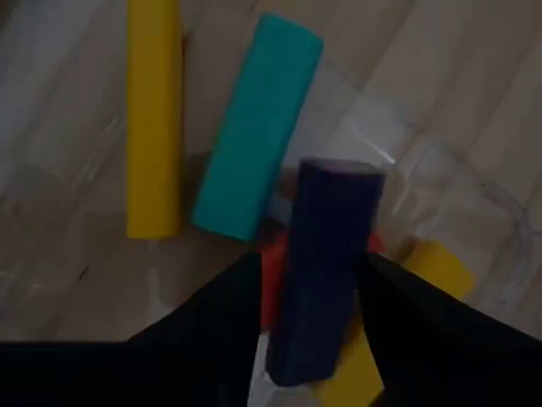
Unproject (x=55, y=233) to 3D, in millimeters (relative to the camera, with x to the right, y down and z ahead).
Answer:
(-76, 11, 130)

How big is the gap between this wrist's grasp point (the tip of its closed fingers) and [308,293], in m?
0.007

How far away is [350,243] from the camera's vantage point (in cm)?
10.8

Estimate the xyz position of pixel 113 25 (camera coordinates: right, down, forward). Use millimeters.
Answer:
(-55, -62, 129)

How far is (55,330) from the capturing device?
0.131 metres

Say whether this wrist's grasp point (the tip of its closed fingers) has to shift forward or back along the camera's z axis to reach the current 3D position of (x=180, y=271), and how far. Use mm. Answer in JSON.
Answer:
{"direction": "forward", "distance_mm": 27}

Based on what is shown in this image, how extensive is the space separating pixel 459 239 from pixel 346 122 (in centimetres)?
7.0

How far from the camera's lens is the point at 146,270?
135mm

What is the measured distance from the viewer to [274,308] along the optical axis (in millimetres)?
118

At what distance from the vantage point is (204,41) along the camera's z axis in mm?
134

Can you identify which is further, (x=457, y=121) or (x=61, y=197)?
(x=457, y=121)

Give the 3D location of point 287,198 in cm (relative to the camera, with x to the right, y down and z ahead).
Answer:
(0.6, -0.2, 14.1)

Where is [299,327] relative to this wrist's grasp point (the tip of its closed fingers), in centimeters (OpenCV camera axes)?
(-0.4, 1.8, 0.3)

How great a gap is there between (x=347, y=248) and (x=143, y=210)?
0.061m

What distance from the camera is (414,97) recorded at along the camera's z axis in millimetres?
148

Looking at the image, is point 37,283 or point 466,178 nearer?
point 37,283

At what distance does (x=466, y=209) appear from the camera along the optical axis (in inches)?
6.08

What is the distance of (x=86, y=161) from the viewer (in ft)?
0.427

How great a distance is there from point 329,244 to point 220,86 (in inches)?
2.82

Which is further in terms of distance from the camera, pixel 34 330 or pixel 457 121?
pixel 457 121

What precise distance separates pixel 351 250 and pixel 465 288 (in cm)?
6.0

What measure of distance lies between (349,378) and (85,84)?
0.140m

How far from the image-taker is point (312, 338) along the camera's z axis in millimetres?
114

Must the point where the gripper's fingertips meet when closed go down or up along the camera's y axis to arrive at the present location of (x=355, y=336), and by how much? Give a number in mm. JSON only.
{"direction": "down", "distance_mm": 28}
